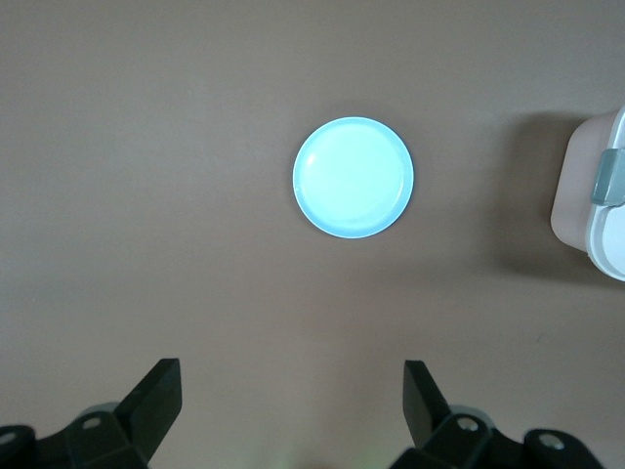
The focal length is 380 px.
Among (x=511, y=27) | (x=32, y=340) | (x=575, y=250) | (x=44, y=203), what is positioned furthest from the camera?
(x=32, y=340)

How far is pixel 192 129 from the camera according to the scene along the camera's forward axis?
0.606 metres

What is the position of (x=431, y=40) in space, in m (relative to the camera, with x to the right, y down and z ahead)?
(0.173, -0.297, 0.563)

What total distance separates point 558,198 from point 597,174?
0.129 meters

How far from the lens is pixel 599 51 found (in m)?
0.552

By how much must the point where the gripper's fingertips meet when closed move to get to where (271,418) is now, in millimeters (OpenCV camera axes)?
(-69, 265, 522)

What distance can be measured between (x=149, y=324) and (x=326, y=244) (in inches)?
13.62

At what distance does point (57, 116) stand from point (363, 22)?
0.514m

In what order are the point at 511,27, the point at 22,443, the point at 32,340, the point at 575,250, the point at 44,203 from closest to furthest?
the point at 22,443, the point at 511,27, the point at 575,250, the point at 44,203, the point at 32,340

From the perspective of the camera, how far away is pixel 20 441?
0.096m

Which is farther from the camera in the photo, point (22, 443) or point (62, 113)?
point (62, 113)

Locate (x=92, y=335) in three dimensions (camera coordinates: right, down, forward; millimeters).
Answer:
(-404, 175, 679)

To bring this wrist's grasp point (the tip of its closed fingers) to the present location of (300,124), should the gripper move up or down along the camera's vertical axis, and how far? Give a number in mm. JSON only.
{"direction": "up", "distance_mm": 242}

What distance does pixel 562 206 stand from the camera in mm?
554

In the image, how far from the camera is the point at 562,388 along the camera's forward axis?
2.111ft

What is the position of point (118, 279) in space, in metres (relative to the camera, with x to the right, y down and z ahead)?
(-0.344, 0.072, 0.657)

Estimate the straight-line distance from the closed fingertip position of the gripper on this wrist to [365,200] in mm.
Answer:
464

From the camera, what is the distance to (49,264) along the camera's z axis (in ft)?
2.164

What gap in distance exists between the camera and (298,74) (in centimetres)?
58.2

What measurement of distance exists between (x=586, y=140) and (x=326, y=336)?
0.485m

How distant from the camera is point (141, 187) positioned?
627mm

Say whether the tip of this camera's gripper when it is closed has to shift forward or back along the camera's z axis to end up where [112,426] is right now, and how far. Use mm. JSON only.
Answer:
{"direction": "back", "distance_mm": 60}

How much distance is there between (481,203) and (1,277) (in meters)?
0.837

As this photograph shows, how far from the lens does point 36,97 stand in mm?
611

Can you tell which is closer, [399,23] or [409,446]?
[399,23]

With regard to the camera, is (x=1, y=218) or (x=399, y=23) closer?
(x=399, y=23)

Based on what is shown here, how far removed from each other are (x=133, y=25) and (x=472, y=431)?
2.287 feet
